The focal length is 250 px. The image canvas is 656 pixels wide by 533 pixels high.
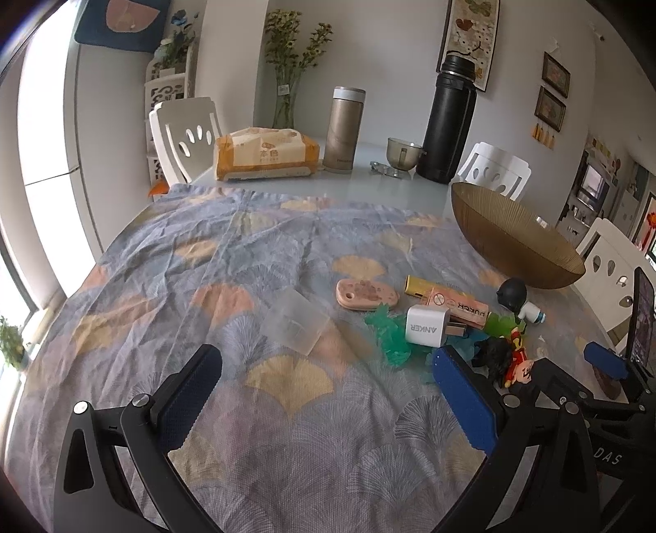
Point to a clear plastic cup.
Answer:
(295, 326)

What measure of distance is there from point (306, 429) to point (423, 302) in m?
0.16

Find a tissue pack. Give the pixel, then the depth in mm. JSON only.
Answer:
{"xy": [267, 156], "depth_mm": 413}

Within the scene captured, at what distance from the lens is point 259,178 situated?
43.4 centimetres

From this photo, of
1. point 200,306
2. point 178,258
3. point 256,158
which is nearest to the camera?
point 200,306

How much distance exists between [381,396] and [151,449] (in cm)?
14.5

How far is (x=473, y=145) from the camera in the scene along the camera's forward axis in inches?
37.39

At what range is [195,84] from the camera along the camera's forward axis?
2.072ft

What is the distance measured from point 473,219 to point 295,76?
0.89 metres

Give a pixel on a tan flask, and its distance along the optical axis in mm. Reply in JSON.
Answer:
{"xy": [345, 131], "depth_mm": 477}

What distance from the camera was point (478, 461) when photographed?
113mm

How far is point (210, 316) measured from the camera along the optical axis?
18.4cm

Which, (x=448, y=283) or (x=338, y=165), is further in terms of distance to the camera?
(x=338, y=165)

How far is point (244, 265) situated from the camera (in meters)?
0.24

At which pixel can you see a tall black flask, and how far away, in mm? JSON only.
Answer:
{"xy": [447, 123], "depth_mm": 524}

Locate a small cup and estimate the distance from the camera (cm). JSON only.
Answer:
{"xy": [404, 154], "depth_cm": 61.3}

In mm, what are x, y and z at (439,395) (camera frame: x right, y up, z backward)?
(84, -90, -158)

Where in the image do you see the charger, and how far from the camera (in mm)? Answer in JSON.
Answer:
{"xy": [427, 328], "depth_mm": 166}

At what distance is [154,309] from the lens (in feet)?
0.58

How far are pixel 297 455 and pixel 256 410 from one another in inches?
1.47

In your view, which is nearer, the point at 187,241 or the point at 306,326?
the point at 306,326

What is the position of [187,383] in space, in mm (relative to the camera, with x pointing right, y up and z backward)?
(-50, -40, -75)

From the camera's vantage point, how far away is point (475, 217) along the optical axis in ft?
0.88
